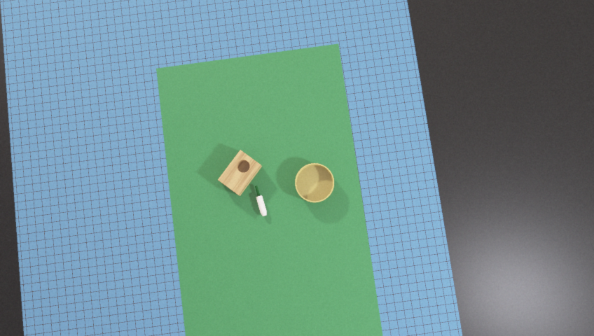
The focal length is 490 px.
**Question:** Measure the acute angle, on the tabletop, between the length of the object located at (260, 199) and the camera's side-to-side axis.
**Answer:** 73 degrees

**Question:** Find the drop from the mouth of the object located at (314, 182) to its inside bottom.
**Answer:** 16 mm

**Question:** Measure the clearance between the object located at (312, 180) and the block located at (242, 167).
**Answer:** 60 mm

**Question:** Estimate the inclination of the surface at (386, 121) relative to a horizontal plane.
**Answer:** 0 degrees

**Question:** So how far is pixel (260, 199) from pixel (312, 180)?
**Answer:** 92 mm

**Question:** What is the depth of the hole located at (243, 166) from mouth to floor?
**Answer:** 16 mm

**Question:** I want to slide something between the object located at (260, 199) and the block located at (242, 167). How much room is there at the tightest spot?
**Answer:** 11 mm

